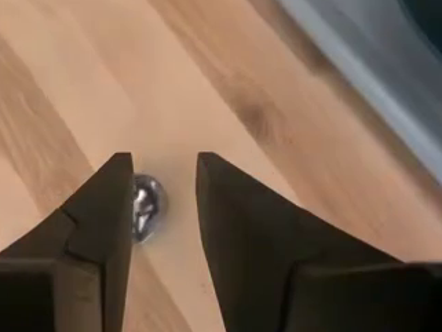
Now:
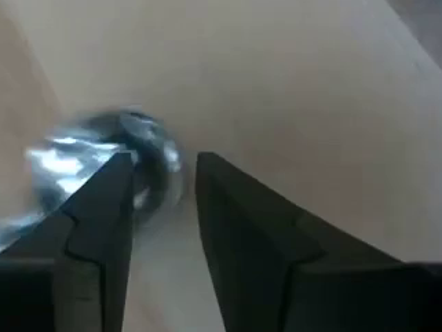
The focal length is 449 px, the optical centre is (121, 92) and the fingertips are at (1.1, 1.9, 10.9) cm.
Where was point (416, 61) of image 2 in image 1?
[250, 144]
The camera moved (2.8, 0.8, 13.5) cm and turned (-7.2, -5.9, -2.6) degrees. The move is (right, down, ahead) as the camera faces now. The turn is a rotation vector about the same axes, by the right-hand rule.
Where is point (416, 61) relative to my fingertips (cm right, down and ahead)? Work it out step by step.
In image 1: (250, 144)
Lens distortion: small
Corrected for the turn = (250, 144) rotated by (7.2, 5.9, 2.6) degrees = (299, 95)
Shift in x = 299 − 416 = -117 px
Pixels from centre = 299 − 121 = 178 px
Depth = (focal length × move right − pixels from centre × move ahead) / shift = (449 × 2.8 − 178 × 13.5) / (-117) = (1257.2 − 2403) / (-117) = -1145.8 / (-117) = 9.8 cm
Right of the camera = (x − centre x) × depth / focal length = (416 − 121) × 9.8 / 449 = 6.4 cm
Down from the camera = (y − centre y) × depth / focal length = (61 − 92) × 9.8 / 449 = -0.7 cm
From the fingertips = (right, down, depth) − fingertips = (6.4, -0.7, 9.8) − (1.1, 1.9, 10.9) = (5.3, -2.6, -1.1) cm
Would closing now pinch that exact spot? no
